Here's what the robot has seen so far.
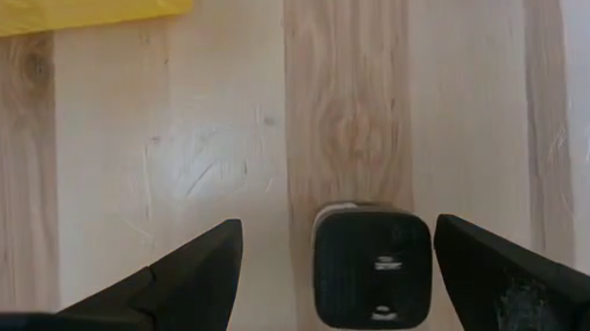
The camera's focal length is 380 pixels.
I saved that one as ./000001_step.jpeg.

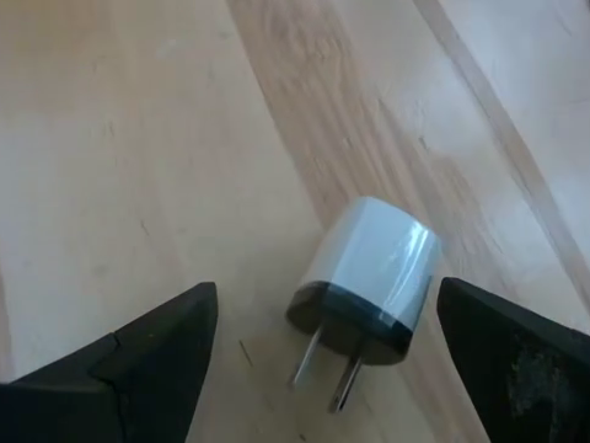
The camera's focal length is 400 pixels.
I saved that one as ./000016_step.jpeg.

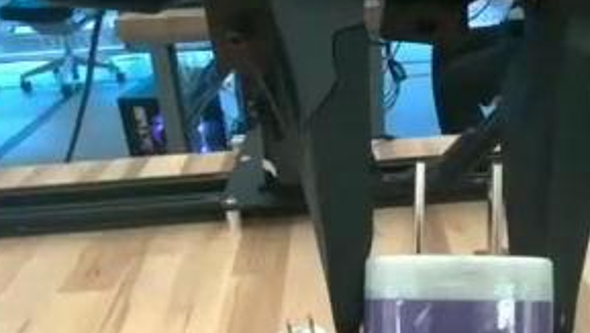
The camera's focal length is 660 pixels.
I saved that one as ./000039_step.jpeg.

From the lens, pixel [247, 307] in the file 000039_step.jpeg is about 0.480 metres away.
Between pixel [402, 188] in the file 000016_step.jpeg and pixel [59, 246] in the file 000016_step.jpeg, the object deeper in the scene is pixel [402, 188] in the file 000016_step.jpeg.
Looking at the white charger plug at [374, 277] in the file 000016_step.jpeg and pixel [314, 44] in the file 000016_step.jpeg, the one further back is pixel [314, 44] in the file 000016_step.jpeg.
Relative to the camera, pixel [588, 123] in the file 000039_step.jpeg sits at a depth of 0.118 metres.
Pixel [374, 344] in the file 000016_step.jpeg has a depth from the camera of 0.096 metres.
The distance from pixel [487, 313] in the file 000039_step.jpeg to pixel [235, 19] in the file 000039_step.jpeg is 0.081 metres.
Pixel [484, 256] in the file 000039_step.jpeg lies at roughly 0.095 metres from the camera.
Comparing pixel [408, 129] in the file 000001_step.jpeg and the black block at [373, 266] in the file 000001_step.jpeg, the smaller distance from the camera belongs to the black block at [373, 266] in the file 000001_step.jpeg.
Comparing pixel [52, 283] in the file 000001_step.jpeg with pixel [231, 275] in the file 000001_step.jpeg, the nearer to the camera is pixel [231, 275] in the file 000001_step.jpeg.
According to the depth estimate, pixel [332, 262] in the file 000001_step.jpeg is 0.107 metres from the camera.
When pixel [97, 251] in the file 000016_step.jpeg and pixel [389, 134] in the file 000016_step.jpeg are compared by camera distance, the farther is pixel [389, 134] in the file 000016_step.jpeg.
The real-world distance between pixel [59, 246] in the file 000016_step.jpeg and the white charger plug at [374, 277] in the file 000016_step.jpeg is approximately 0.084 metres.
